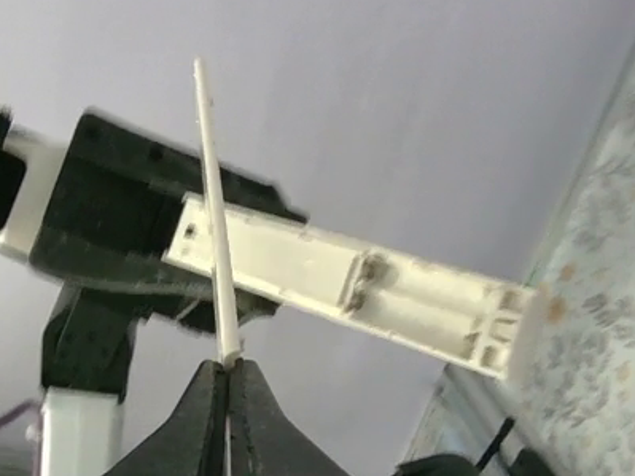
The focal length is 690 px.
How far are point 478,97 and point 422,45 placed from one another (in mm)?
84

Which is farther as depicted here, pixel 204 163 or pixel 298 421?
pixel 298 421

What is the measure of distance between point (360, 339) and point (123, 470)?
0.78 metres

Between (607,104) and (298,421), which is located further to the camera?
(298,421)

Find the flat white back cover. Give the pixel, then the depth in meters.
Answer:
(285,255), 0.263 meters

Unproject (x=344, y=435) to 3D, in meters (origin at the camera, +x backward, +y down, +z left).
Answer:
(-0.895, 0.259, -0.033)

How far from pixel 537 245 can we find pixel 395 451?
0.33m

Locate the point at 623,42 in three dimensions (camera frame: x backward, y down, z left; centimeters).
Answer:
(-74.2, -19.4, -30.1)

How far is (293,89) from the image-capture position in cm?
73.3

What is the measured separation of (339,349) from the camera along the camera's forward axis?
849 millimetres

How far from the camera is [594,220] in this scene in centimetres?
68.2

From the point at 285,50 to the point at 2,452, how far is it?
0.59 metres

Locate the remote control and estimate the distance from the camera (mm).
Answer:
(358, 279), 246 mm

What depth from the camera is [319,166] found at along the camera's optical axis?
0.77 metres

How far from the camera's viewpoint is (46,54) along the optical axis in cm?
68.0

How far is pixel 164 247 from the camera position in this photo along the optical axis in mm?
335

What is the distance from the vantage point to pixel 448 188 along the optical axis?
79.7cm

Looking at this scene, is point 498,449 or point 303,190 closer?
point 498,449

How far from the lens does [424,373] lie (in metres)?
0.88
